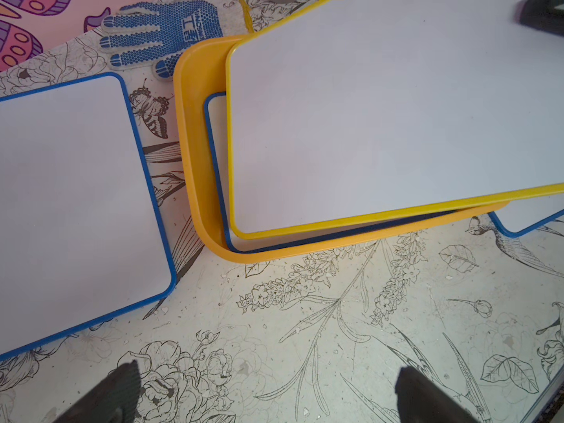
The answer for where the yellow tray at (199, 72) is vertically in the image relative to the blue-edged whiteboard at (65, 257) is up.
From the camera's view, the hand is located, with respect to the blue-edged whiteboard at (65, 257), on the right.
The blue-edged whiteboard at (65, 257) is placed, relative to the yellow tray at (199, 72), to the left in this shot.
